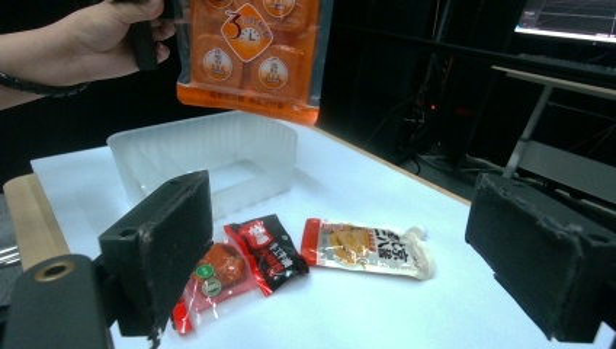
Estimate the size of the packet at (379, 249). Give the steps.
Real span ≈ 16.1 cm
Endpoints: (303, 243), (430, 254)
Span in pixels = sqrt((430 - 303)^2 + (254 - 243)^2) = 127 px
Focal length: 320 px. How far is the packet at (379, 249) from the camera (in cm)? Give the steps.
Distance from the camera = focal length * real span / span in pixels = 320 * 16.1 / 127 = 40.6 cm
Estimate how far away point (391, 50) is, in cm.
153.7
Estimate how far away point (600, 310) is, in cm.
6.3
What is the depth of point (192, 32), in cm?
36.6
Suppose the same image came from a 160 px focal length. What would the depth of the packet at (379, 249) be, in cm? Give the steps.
Distance from the camera = focal length * real span / span in pixels = 160 * 16.1 / 127 = 20.3 cm
